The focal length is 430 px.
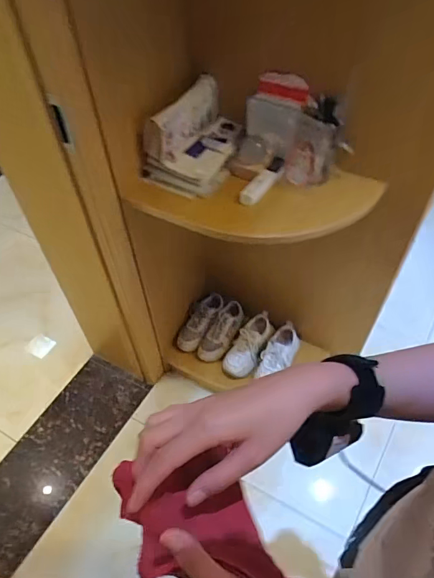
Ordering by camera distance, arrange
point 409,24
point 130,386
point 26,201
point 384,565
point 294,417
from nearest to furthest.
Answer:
1. point 294,417
2. point 384,565
3. point 409,24
4. point 26,201
5. point 130,386

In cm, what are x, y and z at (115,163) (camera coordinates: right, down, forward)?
(-22.1, -25.7, 96.2)

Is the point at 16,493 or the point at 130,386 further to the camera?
the point at 130,386

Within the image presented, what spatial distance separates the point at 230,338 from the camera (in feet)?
4.708

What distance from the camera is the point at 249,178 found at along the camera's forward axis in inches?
38.08

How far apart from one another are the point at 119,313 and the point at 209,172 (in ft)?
1.866

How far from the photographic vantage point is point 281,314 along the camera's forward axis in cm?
146.8

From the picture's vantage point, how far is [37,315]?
5.643 feet

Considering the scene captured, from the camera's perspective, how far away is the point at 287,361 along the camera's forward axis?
1.339 meters

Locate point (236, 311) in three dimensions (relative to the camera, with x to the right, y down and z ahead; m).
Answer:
(0.060, 0.087, 1.425)

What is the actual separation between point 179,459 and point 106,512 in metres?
1.086

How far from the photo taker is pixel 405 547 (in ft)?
1.063

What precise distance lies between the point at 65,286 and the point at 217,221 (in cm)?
59.7

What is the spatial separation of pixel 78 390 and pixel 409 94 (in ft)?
4.115

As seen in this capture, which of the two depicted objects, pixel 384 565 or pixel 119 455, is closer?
pixel 384 565

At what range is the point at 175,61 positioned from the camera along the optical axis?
1.011 m

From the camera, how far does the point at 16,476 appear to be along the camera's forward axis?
1.257 m

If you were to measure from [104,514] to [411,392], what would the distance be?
3.595 feet

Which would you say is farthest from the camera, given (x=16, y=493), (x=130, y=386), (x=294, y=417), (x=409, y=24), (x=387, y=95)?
(x=130, y=386)

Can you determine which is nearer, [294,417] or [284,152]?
[294,417]

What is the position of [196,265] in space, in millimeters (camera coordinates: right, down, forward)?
(-66, -57, 1316)

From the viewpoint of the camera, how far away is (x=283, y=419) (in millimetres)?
292

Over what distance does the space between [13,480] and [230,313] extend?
882 millimetres
